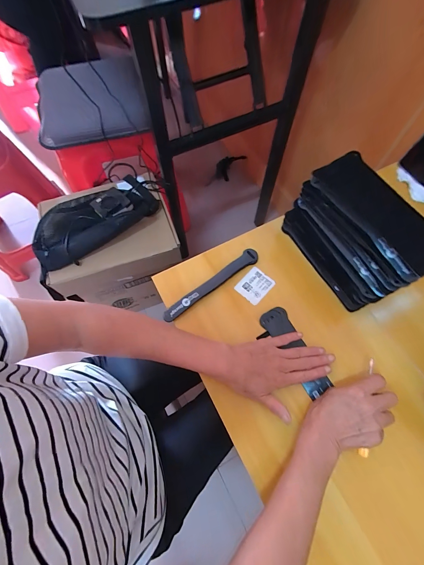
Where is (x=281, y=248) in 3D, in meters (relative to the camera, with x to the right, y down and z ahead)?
(0.136, -0.066, 0.504)

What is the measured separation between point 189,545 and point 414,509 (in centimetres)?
64.8

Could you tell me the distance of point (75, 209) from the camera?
0.650 m

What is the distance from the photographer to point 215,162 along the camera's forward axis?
120.1 centimetres

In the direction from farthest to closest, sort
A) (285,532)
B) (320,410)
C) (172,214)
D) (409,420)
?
(172,214) → (409,420) → (320,410) → (285,532)

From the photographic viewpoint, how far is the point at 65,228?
2.015 feet

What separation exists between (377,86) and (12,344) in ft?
3.300

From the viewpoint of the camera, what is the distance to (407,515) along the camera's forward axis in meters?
0.341

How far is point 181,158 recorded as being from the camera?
1.143 metres

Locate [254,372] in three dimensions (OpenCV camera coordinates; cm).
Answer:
(5.9, 12.6, 35.7)

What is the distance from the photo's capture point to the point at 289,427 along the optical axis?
1.188 feet

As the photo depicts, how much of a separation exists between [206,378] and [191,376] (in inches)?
6.15

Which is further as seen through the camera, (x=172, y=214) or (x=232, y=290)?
(x=172, y=214)

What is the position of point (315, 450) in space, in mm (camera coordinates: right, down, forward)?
(126, 205, 312)

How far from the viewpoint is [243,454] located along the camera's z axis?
0.352m

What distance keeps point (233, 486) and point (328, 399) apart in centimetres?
60.8

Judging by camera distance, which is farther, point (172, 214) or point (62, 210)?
point (172, 214)

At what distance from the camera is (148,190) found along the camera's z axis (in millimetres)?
723

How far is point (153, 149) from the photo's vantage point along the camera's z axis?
77.1 cm

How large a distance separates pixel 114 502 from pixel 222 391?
0.596 feet

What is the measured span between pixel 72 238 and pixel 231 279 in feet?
1.350

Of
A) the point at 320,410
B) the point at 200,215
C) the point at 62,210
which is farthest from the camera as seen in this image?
the point at 200,215

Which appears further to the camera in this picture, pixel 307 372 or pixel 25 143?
pixel 25 143
